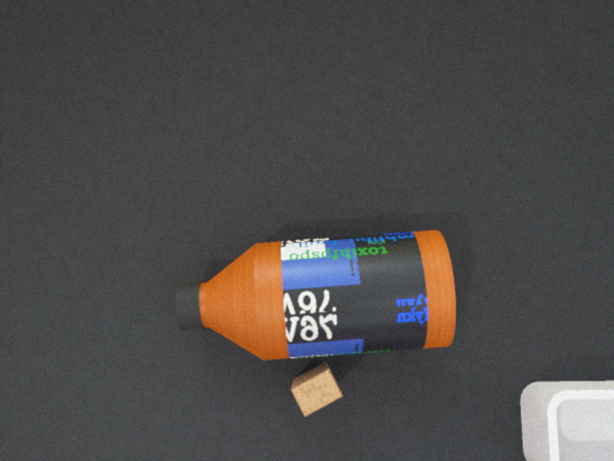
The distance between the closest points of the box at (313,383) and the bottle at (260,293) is 0.6 cm.
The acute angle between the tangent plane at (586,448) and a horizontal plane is 0°.
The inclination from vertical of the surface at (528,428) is 0°.
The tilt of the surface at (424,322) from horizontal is 33°.
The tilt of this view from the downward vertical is 8°.
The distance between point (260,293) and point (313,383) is 5.6 cm.
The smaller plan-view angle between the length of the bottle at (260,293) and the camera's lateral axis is 4°.
